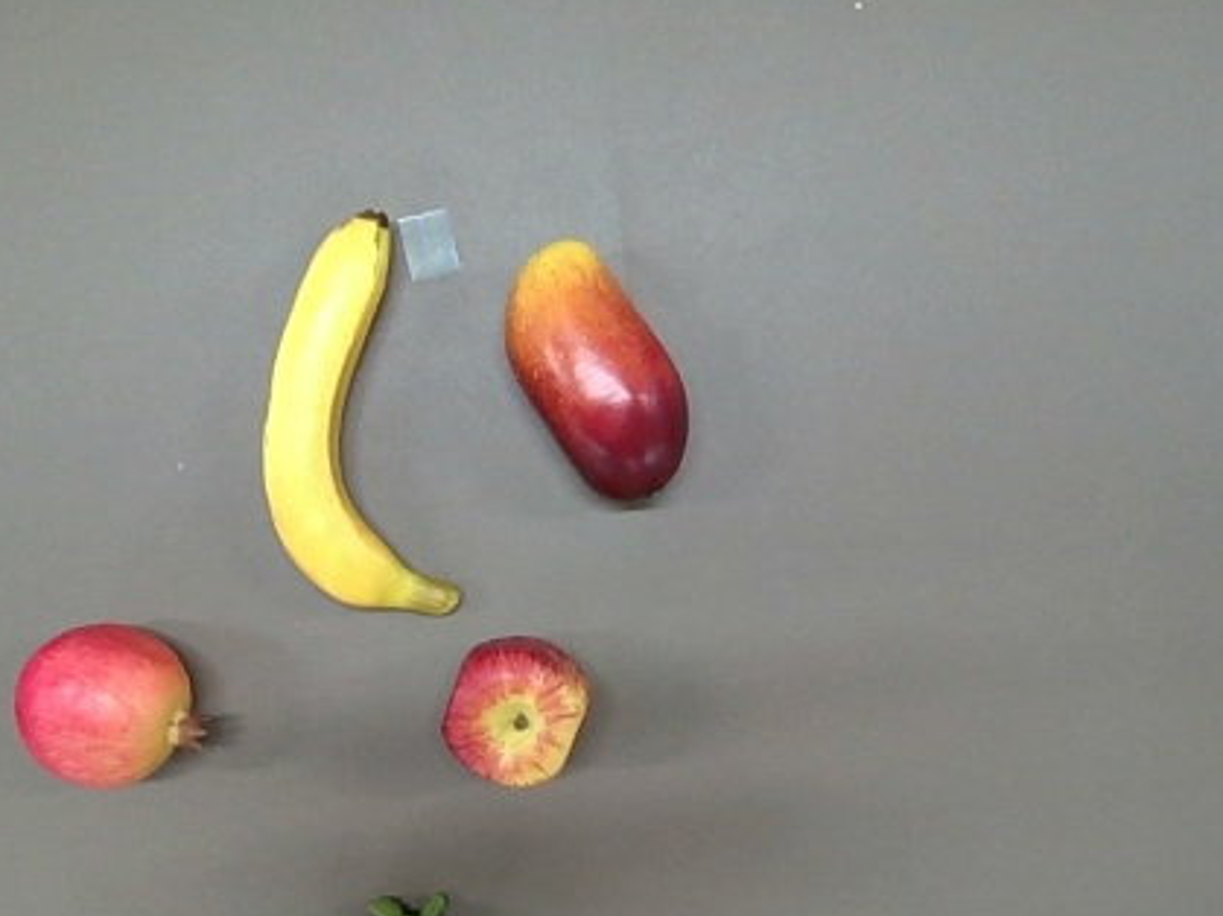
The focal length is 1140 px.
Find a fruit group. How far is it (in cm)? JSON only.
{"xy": [103, 695], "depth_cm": 51.1}
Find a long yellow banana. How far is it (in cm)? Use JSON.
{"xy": [331, 541], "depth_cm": 52.8}
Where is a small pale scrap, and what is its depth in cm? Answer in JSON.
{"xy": [427, 240], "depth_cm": 53.9}
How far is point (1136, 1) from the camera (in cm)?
51.9
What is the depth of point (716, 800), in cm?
57.7
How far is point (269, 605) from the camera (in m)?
0.566
